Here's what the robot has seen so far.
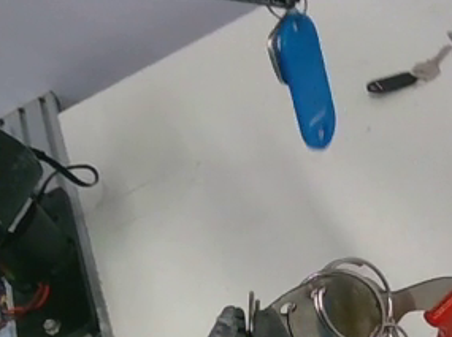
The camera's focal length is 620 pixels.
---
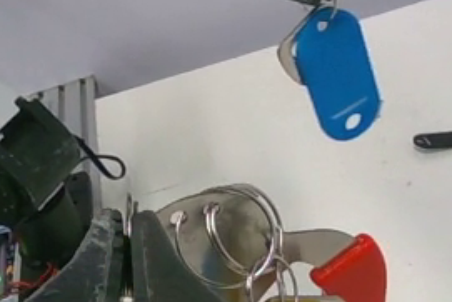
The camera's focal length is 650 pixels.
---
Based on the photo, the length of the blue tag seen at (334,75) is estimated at 39 millimeters.
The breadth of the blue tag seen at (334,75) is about 21 millimeters.
